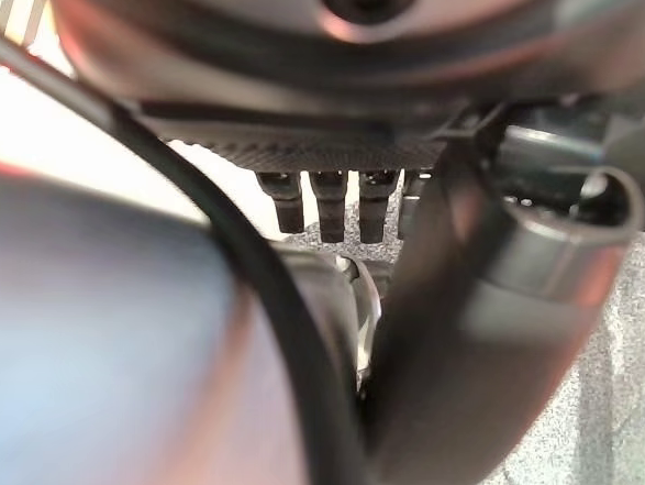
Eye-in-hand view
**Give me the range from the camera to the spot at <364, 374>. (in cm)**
9.1 centimeters

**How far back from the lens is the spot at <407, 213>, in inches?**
6.8 inches

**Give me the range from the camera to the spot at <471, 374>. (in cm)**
6.6 centimeters

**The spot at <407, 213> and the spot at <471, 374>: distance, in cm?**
11.6 centimeters

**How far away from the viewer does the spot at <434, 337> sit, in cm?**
6.7 centimeters

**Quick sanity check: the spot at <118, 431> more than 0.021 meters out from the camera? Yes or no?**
yes

